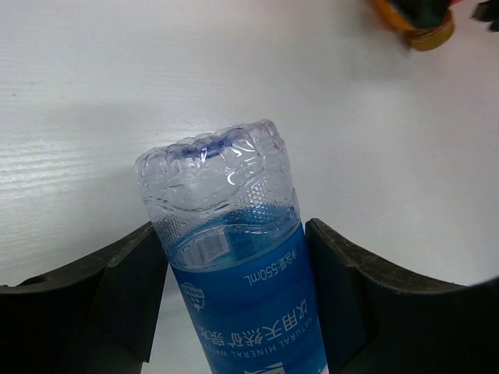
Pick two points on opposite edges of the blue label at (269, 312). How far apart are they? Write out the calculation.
Real size ≈ 5.0 cm
Edges: (198, 337), (314, 297)
Size in the image = √((314 - 198)² + (337 - 297)²) = 123 px
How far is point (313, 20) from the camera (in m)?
0.260
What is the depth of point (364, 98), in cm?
28.6
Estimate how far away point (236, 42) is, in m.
0.226
